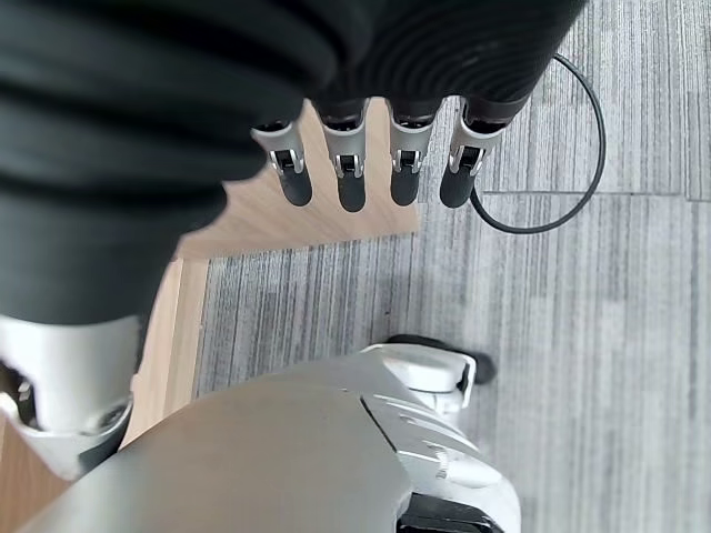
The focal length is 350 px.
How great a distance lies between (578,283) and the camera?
55.3 centimetres

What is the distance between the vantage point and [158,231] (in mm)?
62

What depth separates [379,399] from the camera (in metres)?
0.187

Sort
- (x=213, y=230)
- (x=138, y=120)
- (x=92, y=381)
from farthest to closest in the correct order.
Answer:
(x=213, y=230) → (x=92, y=381) → (x=138, y=120)

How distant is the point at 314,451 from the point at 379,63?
0.117 m

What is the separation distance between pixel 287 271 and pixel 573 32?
65.4 cm

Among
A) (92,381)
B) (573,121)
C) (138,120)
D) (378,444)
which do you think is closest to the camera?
(138,120)

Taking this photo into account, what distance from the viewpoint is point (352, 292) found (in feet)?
2.055

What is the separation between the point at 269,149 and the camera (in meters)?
0.136

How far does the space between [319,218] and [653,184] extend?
0.532m

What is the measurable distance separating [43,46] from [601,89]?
0.778 metres

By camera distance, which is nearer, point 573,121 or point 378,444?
point 378,444

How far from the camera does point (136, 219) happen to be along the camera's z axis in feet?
0.189

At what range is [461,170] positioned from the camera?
149 mm

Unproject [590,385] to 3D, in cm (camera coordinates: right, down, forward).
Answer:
(38.9, 15.5, 53.5)

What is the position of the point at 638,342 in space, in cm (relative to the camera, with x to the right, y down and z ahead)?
(45.7, 8.8, 52.7)

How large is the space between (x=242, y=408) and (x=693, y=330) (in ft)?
2.244

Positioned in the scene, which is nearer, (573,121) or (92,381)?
(92,381)

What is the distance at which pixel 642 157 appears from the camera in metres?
0.555

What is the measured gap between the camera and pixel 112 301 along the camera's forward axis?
6.7cm

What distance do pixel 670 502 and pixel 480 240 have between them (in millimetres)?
470

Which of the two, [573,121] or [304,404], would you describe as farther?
[573,121]

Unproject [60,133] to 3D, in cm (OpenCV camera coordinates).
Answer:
(-3.9, -2.1, 4.9)
